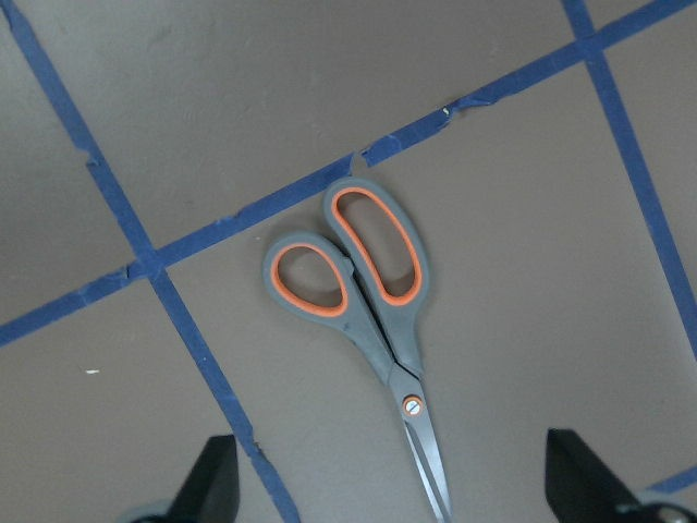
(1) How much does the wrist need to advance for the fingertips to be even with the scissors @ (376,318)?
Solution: 4.1 inches.
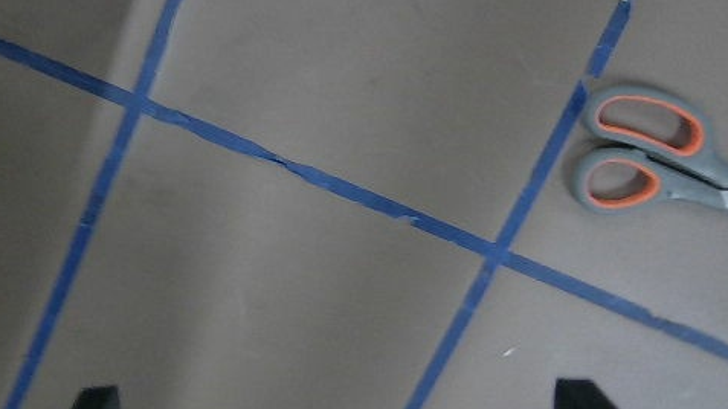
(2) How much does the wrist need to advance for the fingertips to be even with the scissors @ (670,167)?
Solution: 10.4 inches.
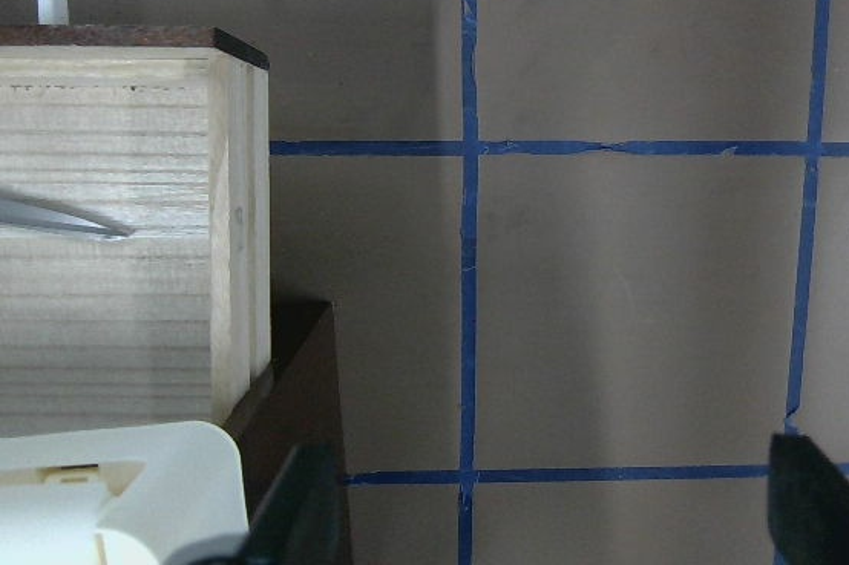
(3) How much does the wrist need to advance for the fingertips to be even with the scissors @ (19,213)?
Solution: 8.0 inches.
